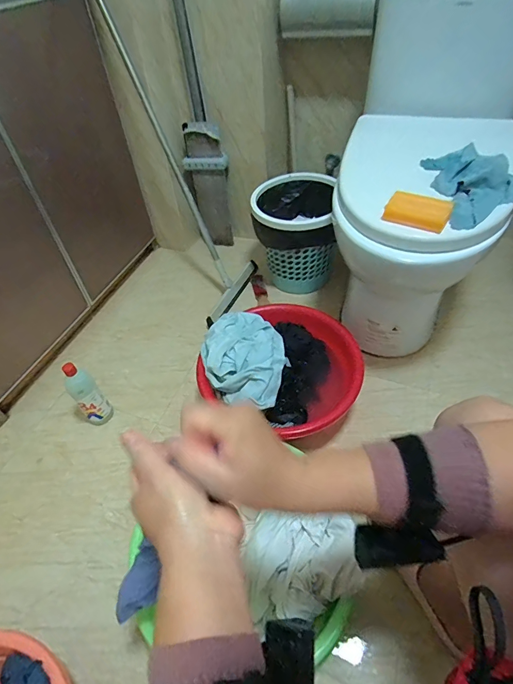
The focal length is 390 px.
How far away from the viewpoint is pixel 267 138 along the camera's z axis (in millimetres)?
1114

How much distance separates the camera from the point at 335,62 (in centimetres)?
105.6

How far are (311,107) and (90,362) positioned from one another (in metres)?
0.99

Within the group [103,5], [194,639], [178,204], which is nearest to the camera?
[194,639]

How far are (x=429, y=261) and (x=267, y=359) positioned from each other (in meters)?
0.36

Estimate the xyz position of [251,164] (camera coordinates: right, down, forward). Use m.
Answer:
(-0.016, -0.531, 1.144)

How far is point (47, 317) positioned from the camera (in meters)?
1.02

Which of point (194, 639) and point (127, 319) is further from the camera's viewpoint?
point (127, 319)

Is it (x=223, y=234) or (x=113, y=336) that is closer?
(x=113, y=336)

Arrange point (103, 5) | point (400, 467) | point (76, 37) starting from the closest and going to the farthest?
point (400, 467), point (103, 5), point (76, 37)

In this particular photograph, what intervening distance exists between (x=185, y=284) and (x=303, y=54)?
73.7 cm

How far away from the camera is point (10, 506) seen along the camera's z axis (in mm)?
806

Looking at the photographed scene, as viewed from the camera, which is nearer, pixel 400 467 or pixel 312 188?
pixel 400 467

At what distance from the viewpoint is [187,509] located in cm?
29.0

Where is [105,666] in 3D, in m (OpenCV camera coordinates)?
(-0.249, 0.532, 0.640)

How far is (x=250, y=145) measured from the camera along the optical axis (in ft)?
3.62

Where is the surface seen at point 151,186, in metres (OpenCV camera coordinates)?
(-0.327, -0.487, 1.186)

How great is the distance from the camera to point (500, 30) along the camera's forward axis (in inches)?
33.76

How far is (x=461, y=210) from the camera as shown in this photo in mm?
683

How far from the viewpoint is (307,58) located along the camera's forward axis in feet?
3.54

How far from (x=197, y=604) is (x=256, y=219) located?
3.006 ft

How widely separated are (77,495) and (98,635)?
263mm

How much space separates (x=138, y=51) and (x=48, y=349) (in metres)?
0.78
